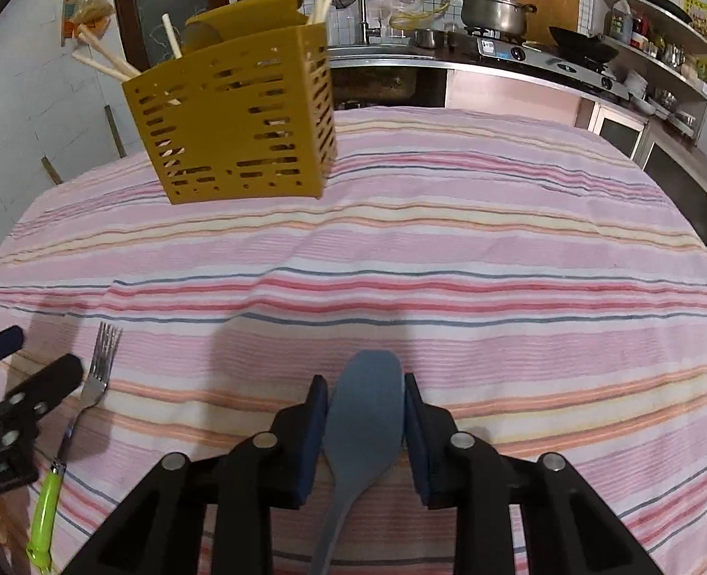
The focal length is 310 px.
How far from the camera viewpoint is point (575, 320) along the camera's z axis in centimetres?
13.5

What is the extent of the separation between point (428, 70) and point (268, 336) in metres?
0.988

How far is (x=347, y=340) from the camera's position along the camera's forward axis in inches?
5.58

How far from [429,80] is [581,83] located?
0.602 meters

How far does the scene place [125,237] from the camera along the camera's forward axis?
218 mm

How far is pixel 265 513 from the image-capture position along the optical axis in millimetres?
52

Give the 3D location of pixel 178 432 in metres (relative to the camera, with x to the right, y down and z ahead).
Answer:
(-0.081, 0.065, 0.114)

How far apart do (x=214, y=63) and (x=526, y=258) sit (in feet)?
0.772

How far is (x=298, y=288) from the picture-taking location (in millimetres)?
163

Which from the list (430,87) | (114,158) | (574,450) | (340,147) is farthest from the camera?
(114,158)

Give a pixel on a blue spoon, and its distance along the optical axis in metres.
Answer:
(367,409), 0.104 metres

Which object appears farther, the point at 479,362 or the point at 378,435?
the point at 479,362

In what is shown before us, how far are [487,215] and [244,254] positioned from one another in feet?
0.528

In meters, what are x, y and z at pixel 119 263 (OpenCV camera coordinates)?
(-0.189, -0.022, 0.197)

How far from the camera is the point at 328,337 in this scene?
0.143 metres

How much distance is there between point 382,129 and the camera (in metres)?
0.281

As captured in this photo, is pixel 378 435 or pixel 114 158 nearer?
pixel 378 435

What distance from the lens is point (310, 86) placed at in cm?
16.7
